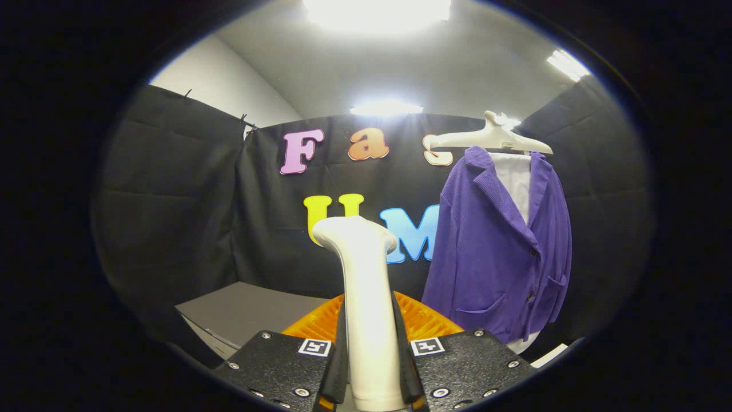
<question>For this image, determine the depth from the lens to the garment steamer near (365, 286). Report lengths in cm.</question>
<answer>~11.6 centimetres</answer>
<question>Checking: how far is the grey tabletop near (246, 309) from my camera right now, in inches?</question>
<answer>~13.0 inches</answer>
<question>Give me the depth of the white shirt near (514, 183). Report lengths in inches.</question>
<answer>~13.4 inches</answer>
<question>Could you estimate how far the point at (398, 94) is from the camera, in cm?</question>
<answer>~228.1 centimetres</answer>
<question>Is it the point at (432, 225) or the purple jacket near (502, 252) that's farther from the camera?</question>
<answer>the point at (432, 225)</answer>
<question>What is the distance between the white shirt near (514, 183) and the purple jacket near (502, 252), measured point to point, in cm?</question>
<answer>~18.5 centimetres</answer>
